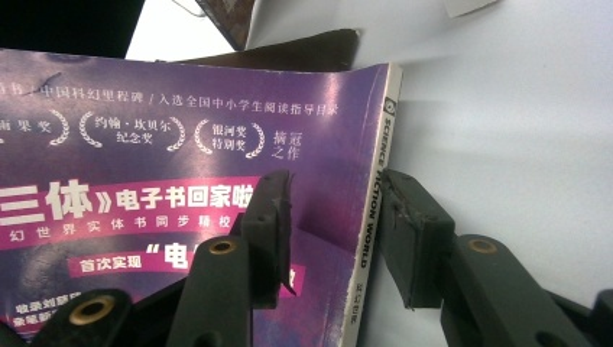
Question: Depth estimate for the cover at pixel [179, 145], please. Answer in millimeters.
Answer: Roughly 123 mm.

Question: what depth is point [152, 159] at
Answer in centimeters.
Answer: Looks like 12.0 cm.

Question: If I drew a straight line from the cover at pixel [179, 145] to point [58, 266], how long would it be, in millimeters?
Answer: My estimate is 71 mm.

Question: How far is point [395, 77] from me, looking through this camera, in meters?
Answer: Maybe 0.093 m.

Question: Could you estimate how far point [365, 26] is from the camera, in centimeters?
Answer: Approximately 13.7 cm.

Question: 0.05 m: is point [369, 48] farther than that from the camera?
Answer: yes

